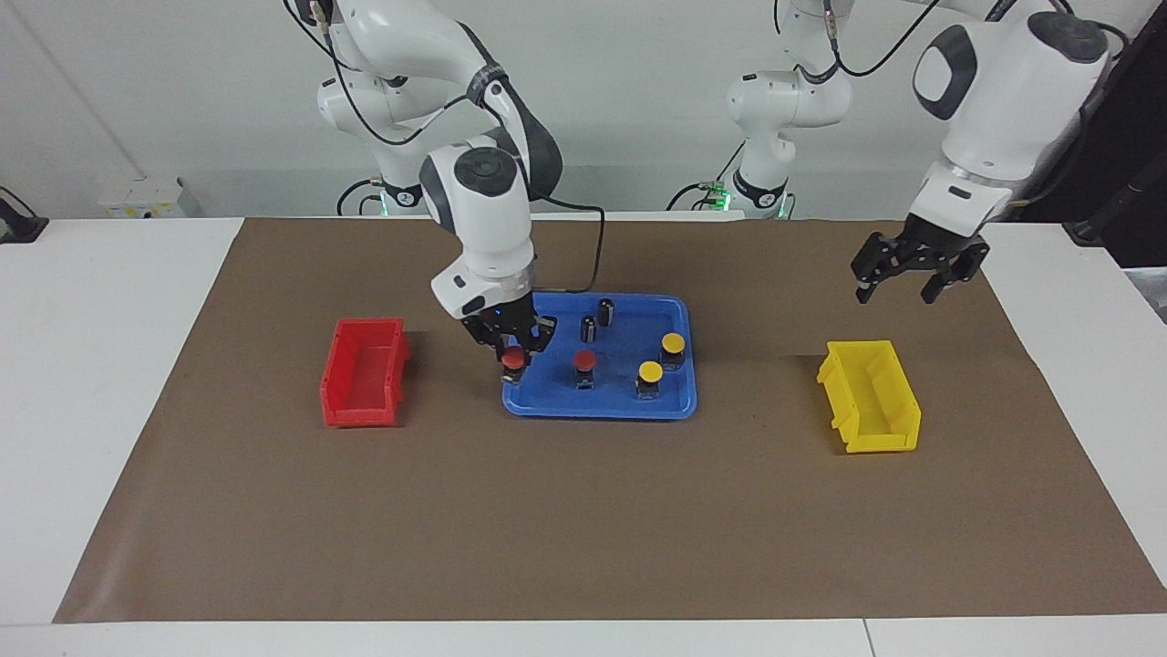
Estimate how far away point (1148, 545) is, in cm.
86.4
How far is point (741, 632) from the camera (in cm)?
77.5
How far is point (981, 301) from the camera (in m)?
1.131
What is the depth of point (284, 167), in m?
1.850
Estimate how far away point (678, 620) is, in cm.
78.3
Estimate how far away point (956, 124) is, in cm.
55.8
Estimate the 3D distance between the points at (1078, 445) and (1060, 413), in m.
0.061
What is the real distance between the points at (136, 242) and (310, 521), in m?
0.773
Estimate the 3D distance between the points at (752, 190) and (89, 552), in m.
1.380
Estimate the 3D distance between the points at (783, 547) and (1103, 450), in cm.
60.6
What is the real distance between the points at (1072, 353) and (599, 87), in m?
1.317
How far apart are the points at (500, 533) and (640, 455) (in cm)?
25.3
